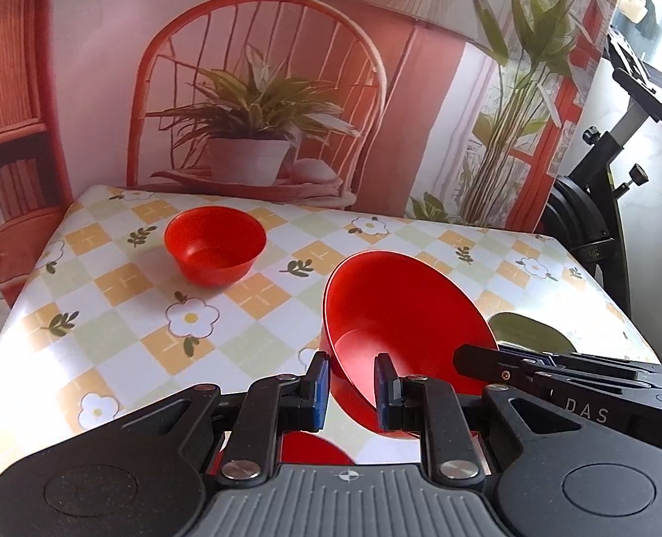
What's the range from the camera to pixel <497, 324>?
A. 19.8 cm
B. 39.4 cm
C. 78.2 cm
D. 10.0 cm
B.
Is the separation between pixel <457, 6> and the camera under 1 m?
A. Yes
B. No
A.
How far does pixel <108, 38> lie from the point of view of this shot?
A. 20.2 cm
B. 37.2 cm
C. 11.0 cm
B.
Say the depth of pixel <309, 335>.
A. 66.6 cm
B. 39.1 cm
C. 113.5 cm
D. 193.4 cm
B.
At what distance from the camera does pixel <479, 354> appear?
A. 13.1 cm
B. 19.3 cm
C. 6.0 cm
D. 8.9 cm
B.
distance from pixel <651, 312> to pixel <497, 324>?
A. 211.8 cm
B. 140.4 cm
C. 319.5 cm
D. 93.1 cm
D.
